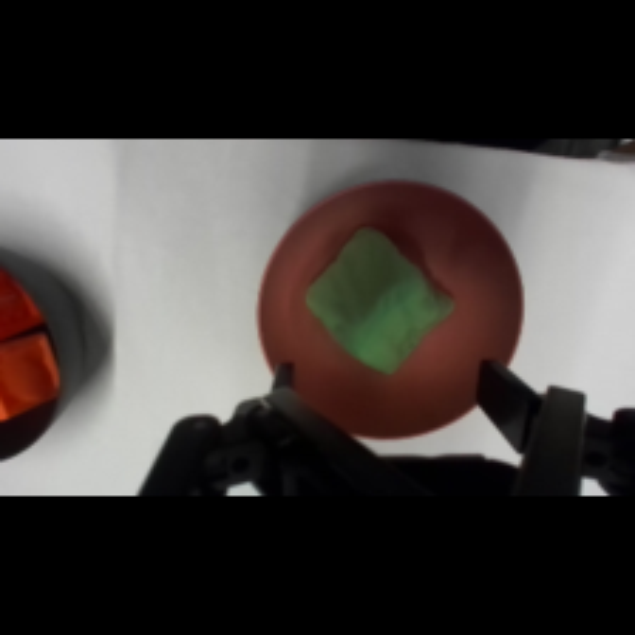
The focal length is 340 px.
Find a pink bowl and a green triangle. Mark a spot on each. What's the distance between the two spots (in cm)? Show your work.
Pink bowl: at (483, 270), depth: about 24.3 cm
Green triangle: at (378, 318), depth: about 24.0 cm
Offset in the image plane: about 8.2 cm
Depth offset = 24.3 - 24.0 = 0.3 cm
Straight-line distance = sqrt(offset in the image plane^2 + depth offset^2) = sqrt(8.2^2 + 0.3^2) = 8.2 cm
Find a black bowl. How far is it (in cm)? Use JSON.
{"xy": [63, 347], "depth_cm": 24.6}
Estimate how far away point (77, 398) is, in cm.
31.1
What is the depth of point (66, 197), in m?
0.274
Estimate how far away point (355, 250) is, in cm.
25.3
